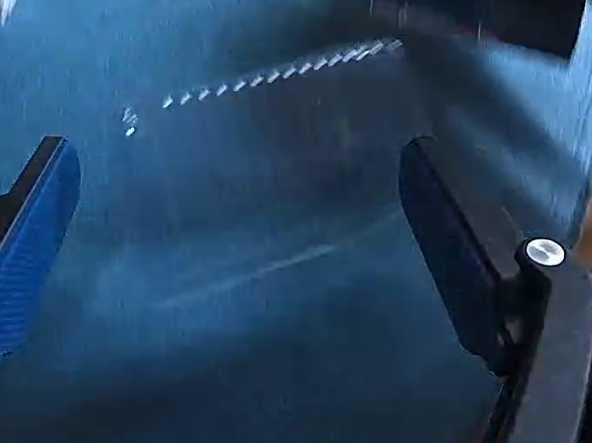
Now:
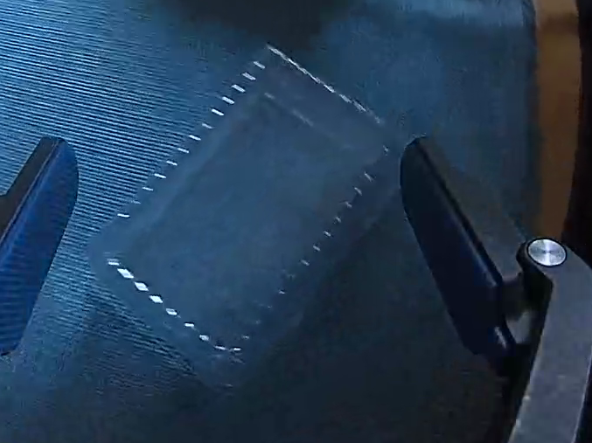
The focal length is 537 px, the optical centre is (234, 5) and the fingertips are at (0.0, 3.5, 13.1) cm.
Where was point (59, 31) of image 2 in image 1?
[185, 22]
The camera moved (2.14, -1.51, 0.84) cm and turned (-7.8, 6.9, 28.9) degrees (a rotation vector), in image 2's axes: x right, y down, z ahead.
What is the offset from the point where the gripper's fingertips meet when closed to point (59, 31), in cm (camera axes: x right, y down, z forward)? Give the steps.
In image 1: (185, 22)
Lens distortion: too large to triangulate
Estimated depth ≈ 18.5 cm
Right of the camera ≈ -6.3 cm
Down from the camera ≈ 1.0 cm
Offset = (right, down, depth) - fingertips = (-6.3, 1.0, 18.5) - (0.0, 3.5, 13.1) = (-6.3, -2.5, 5.4) cm
Between the fingers? no
